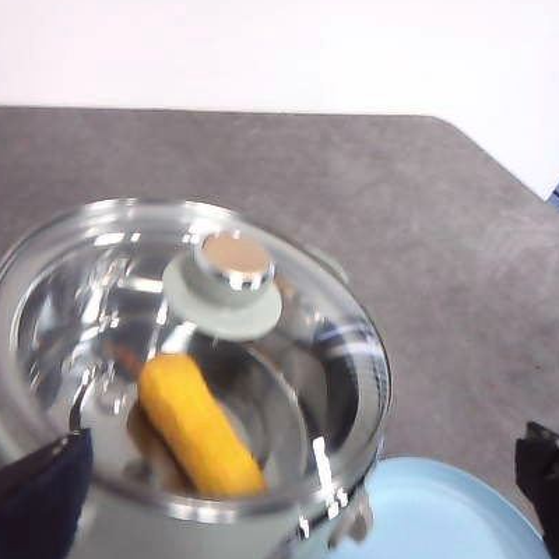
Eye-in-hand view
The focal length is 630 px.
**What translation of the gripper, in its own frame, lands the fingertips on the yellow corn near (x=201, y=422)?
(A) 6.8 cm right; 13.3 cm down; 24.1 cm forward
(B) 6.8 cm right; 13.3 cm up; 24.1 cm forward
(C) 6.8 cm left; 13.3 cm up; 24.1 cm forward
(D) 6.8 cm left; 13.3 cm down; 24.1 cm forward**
D

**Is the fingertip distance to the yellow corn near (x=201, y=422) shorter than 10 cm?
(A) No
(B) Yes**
A

